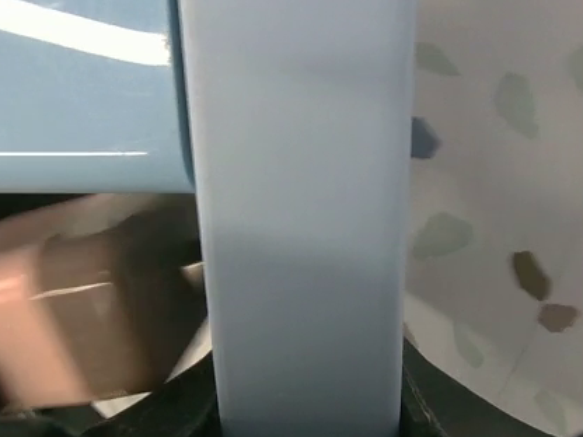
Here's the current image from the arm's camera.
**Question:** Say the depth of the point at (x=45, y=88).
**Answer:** About 2.8 in.

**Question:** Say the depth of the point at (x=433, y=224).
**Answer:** About 5.9 in.

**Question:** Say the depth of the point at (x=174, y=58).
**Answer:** About 2.7 in.

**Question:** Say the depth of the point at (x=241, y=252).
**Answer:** About 2.8 in.

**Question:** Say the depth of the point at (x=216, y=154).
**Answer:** About 2.7 in.

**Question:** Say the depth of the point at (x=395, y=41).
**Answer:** About 2.5 in.

